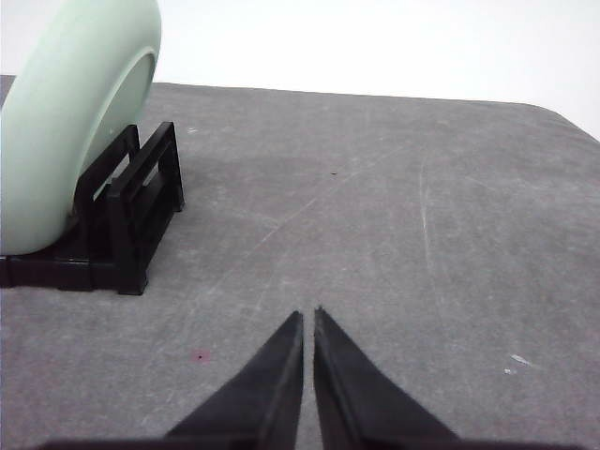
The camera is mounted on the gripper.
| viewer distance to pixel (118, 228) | 259 mm |
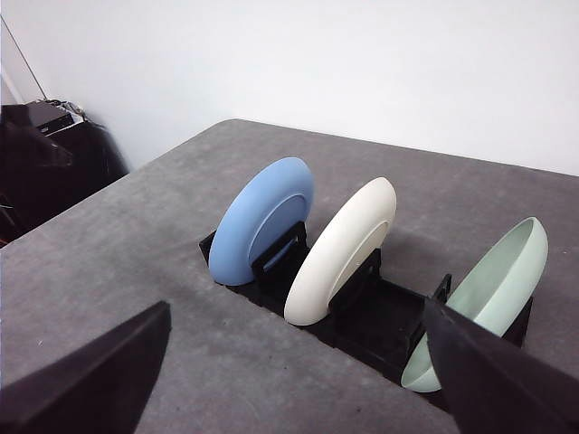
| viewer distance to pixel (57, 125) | 1735 mm |
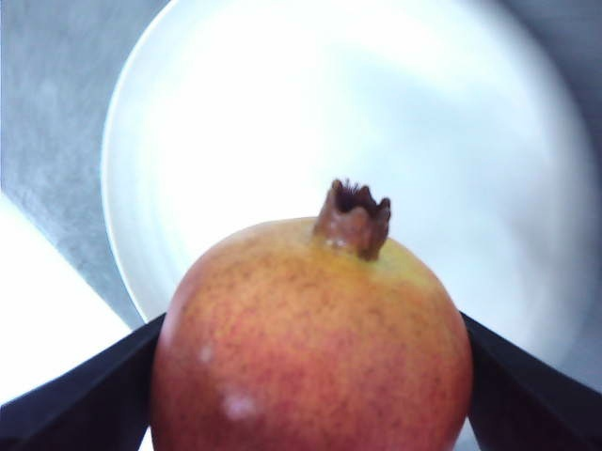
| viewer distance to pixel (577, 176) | 154 mm |
